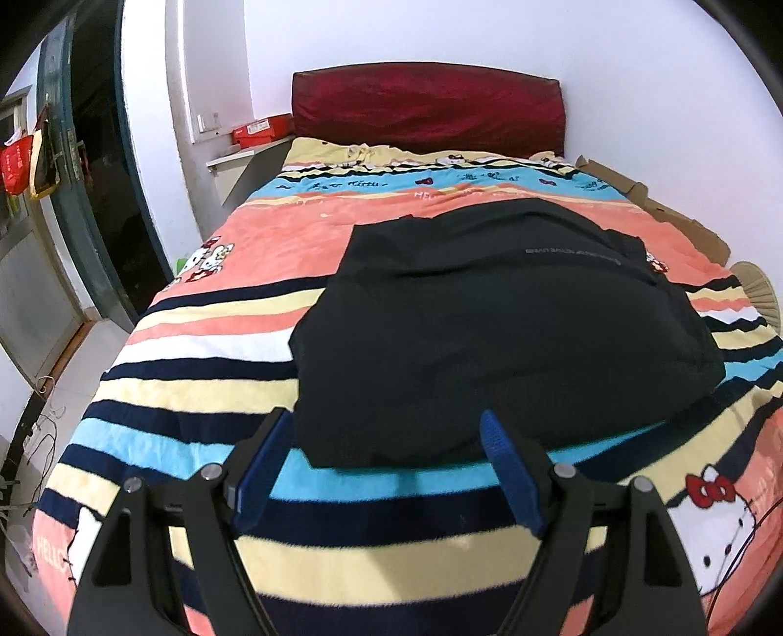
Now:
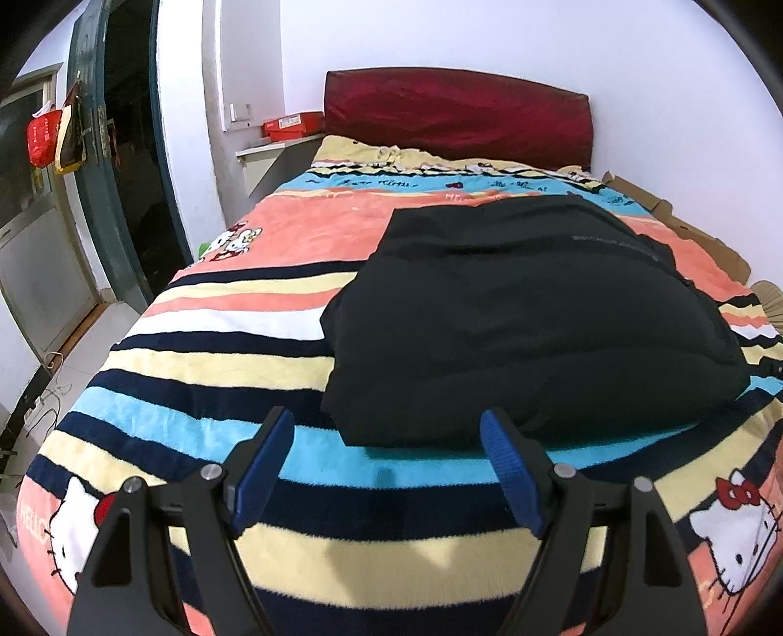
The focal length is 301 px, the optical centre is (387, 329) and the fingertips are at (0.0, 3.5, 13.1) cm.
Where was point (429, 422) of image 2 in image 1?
[387, 445]
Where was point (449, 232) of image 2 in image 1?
[405, 252]
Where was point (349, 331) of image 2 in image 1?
[310, 359]
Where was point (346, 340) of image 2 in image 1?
[308, 367]
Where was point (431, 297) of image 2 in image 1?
[384, 324]
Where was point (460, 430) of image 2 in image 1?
[422, 450]
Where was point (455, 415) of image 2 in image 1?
[418, 436]
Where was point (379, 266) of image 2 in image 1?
[336, 292]
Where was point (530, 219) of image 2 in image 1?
[487, 232]
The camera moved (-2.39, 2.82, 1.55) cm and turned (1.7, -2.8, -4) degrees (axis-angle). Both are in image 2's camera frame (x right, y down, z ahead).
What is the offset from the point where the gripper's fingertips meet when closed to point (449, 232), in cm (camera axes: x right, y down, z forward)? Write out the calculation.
Match in image 1: (405, 252)
Lens distortion: too large to triangulate
Depth ≈ 29.6 cm
Right of the camera ≈ 6.4 cm
Down from the camera ≈ -10.1 cm
From the fingertips = (right, down, depth) - fingertips = (6.4, -10.1, 29.6) - (0.0, 3.5, 13.1) = (6.4, -13.6, 16.5) cm
Between the fingers? no
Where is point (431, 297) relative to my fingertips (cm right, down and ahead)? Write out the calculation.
Match in image 1: (384, 324)
Lens distortion: small
With the camera's turn undone = (384, 324) rotated by (-1.7, 2.8, 4) degrees = (399, 333)
Shift in y = 333 - 297 = 36 px
Pixels from centre = 333 - 329 = 4 px
Depth = (focal length · move down - pixels from centre · move ahead) / shift = (301 · 2.82 - 4 · 1.55) / 36 = (848.82 - 6.2) / 36 = 842.62 / 36 = 23.4 cm
Right of the camera = (x - centre x) · depth / focal length = (431 - 387) · 23.4 / 301 = 3.4 cm
Down from the camera = (y - centre y) · depth / focal length = (297 - 329) · 23.4 / 301 = -2.5 cm
From the fingertips = (right, down, depth) - fingertips = (3.4, -2.5, 23.4) - (0.0, 3.5, 13.1) = (3.4, -6.0, 10.3) cm
Between the fingers? no
